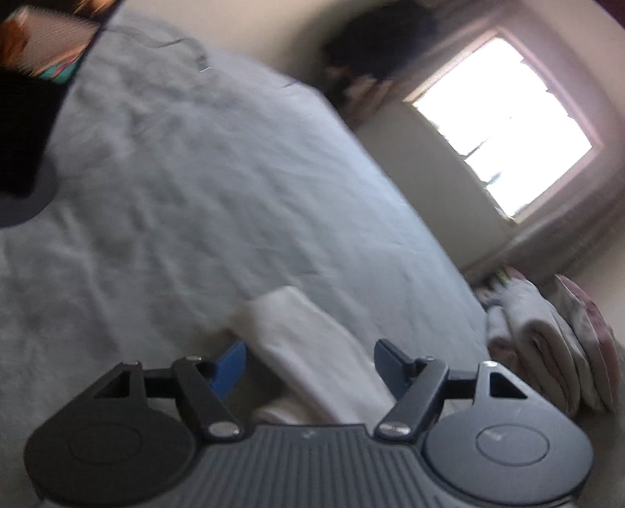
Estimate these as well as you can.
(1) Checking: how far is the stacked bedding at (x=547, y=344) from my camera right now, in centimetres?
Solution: 68.3
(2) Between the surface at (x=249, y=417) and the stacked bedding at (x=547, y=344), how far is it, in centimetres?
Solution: 97.0
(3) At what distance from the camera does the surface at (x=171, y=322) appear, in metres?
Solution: 0.161
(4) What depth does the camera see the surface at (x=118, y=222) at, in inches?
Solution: 6.6
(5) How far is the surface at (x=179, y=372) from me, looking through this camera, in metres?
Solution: 0.085
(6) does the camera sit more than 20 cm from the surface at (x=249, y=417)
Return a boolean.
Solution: False
